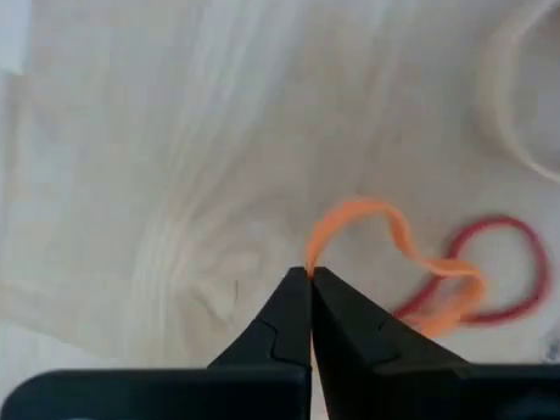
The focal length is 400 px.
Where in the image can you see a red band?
(503, 270)

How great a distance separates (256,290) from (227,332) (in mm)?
22

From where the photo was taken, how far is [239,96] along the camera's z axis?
118 millimetres

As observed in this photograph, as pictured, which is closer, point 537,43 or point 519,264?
point 537,43

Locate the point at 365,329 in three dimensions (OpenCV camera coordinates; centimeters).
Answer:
(1.5, 2.1, 6.9)

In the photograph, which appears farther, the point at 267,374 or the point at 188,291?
the point at 188,291

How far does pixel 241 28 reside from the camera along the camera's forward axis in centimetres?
11.1

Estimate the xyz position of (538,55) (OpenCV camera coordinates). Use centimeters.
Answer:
(7.1, -4.3, 11.0)

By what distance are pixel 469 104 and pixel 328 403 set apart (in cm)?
8.9

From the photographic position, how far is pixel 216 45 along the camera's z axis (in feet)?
0.372

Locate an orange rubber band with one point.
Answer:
(375, 225)

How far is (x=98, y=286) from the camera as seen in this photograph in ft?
0.475

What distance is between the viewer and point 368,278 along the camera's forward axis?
13.4 cm

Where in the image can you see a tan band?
[541, 122]

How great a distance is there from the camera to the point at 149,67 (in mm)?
117

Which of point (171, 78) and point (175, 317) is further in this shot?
point (175, 317)

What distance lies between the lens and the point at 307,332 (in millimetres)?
68

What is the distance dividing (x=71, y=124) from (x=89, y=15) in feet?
0.110

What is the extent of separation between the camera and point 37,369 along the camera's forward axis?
0.528 feet
